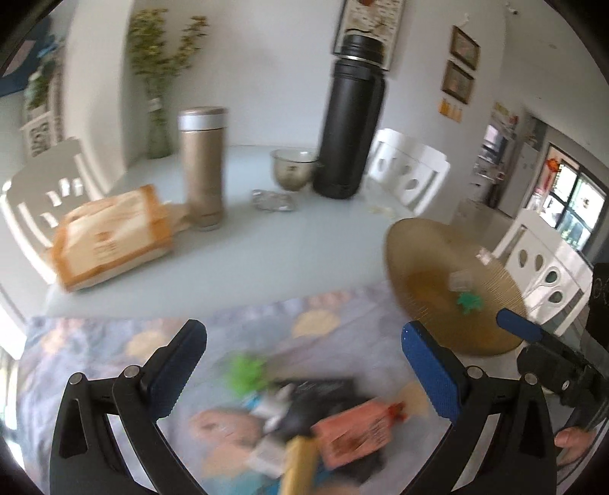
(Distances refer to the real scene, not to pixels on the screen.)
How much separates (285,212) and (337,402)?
14.10 inches

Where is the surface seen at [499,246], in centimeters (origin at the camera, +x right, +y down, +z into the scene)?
(63.0, -2.5, 55.1)

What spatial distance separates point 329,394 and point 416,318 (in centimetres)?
12.1

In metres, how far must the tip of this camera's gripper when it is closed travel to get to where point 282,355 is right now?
0.123

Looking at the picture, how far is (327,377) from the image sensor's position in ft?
0.711

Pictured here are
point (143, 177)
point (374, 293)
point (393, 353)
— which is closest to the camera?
point (393, 353)

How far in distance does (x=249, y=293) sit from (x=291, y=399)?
151 mm

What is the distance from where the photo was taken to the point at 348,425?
5.45 inches

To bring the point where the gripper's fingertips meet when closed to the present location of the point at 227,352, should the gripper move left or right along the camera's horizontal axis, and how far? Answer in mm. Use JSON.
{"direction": "left", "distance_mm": 76}

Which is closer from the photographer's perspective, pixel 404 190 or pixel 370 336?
pixel 370 336

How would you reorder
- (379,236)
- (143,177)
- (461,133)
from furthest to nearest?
(461,133) → (143,177) → (379,236)

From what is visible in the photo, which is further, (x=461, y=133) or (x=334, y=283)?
(x=461, y=133)

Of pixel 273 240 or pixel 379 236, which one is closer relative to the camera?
pixel 273 240

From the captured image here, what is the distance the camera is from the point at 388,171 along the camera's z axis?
0.780 m

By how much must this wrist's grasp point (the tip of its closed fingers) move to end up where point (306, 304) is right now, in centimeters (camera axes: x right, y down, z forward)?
(0.6, 2.7, 15.5)

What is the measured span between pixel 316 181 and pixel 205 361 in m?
0.458

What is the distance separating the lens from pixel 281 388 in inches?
7.29

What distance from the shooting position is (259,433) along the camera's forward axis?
6.14 inches

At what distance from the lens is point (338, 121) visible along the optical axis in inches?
16.92

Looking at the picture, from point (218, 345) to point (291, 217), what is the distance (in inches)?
11.27

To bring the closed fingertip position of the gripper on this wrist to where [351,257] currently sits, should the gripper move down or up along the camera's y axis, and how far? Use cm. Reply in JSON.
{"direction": "up", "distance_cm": 3.0}

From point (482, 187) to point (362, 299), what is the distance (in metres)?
4.650

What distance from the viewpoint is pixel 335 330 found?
26.4 centimetres

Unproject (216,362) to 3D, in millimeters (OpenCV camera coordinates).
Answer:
(-87, 109, 207)

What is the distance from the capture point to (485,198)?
11.354 ft

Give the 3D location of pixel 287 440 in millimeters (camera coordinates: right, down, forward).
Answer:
(-12, 150, 144)

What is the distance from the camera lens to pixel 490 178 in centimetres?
321.4
